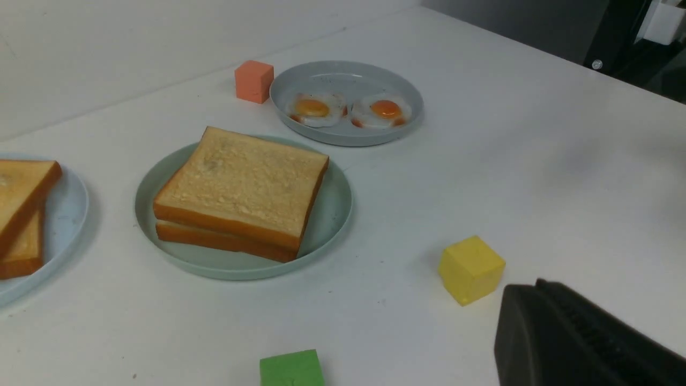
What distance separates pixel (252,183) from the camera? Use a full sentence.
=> The camera is separated from pixel (252,183) by 39.9 centimeters.
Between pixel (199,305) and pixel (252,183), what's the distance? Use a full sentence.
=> In the real scene, pixel (199,305) and pixel (252,183) are separated by 10.6 centimeters, point to point.
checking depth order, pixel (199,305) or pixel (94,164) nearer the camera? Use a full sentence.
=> Of pixel (199,305) and pixel (94,164), the lower depth value goes to pixel (199,305).
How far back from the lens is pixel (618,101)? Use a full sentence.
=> Looking through the camera, pixel (618,101) is about 68.3 centimeters away.
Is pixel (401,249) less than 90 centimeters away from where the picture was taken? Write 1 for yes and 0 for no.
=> 1
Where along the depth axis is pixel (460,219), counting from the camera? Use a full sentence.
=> Pixel (460,219) is at a depth of 45.7 centimeters.
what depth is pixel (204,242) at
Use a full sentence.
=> The z-distance from the camera to pixel (204,242) is 39.2 centimeters.
